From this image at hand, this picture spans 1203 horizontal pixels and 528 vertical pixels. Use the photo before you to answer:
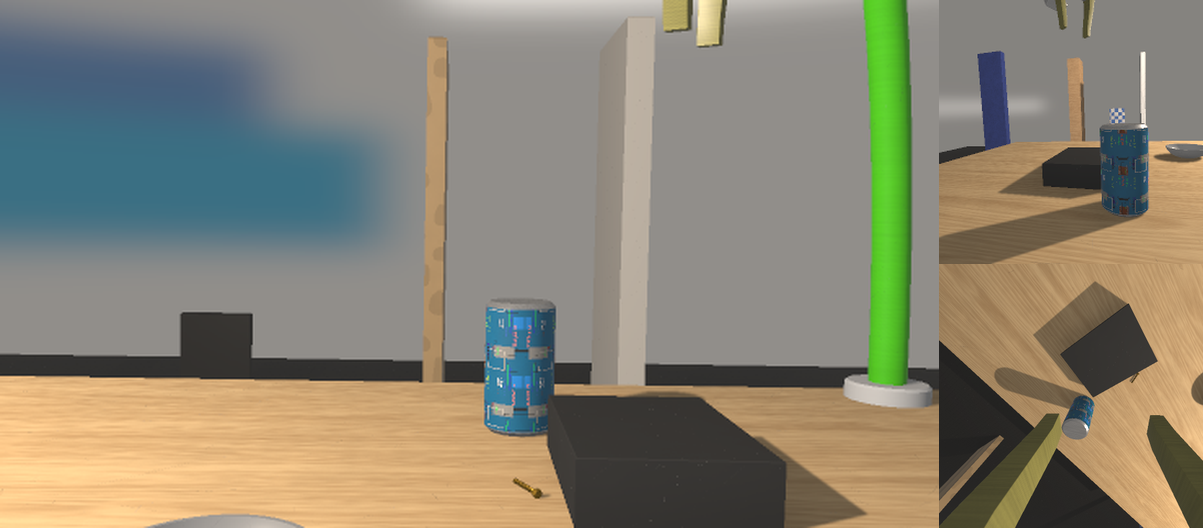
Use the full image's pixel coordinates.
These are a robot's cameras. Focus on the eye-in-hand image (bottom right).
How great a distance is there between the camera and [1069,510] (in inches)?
88.72

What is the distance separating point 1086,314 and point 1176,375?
0.877 feet

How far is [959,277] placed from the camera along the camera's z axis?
419mm

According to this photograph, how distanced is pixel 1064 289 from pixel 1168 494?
0.812 m

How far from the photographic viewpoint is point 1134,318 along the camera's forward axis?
1.017 feet

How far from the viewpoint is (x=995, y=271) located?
39.2 centimetres

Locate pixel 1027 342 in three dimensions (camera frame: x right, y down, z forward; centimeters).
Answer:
(-10.1, -13.6, 44.7)

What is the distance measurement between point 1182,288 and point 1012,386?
491 mm

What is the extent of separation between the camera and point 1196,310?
306 mm

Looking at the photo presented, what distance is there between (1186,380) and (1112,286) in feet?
0.943

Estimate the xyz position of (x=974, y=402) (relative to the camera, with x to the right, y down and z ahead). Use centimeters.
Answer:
(-81.9, 6.7, 163.2)

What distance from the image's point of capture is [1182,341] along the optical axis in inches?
13.34

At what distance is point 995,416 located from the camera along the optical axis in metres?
1.655

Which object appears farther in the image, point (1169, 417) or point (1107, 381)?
point (1169, 417)

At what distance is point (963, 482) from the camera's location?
54.00 inches
